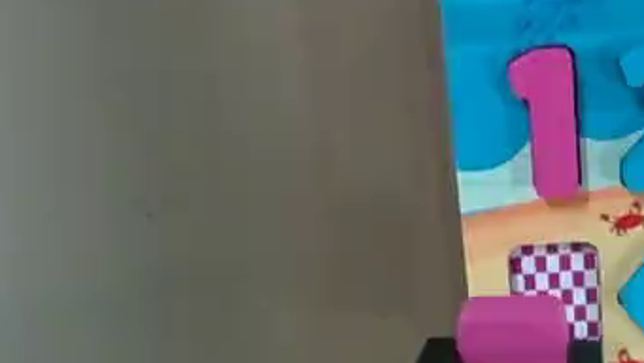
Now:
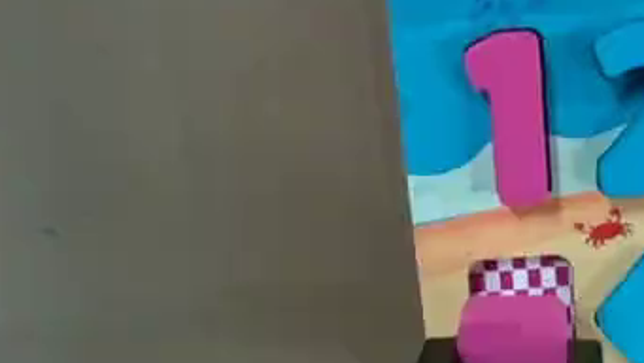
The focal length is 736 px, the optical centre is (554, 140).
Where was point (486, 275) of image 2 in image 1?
[523, 259]
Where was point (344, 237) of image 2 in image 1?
[400, 224]
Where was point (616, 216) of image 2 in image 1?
[637, 208]
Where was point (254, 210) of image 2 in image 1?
[322, 201]
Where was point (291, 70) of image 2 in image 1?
[357, 80]
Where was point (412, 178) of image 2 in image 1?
[461, 174]
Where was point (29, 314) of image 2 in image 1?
[128, 289]
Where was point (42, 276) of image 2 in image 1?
[140, 256]
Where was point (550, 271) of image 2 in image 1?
[579, 256]
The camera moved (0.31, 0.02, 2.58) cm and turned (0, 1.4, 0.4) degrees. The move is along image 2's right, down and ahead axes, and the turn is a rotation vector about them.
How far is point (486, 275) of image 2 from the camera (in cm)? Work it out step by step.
In image 1: (523, 259)
Lens distortion: small
Corrected for the turn = (523, 259) rotated by (0, -1.4, -0.4) degrees = (506, 259)
Parallax in x = 506 − 486 = 20 px
Pixels from centre = 506 − 554 = -48 px
Depth = (focal length × move right − pixels from centre × move ahead) ÷ parallax = (736 × 0.31 − (-48) × 2.58) ÷ 20 = (228.16 − (-123.84)) ÷ 20 = 352 ÷ 20 = 17.6 cm
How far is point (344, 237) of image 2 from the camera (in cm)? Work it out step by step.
In image 1: (400, 224)
Lens distortion: small
Corrected for the turn = (400, 224) rotated by (0, -1.4, -0.4) degrees = (382, 226)
Parallax in x = 382 − 344 = 38 px
Pixels from centre = 382 − 554 = -172 px
Depth = (focal length × move right − pixels from centre × move ahead) ÷ parallax = (736 × 0.31 − (-172) × 2.58) ÷ 38 = (228.16 − (-443.76)) ÷ 38 = 671.92 ÷ 38 = 17.7 cm
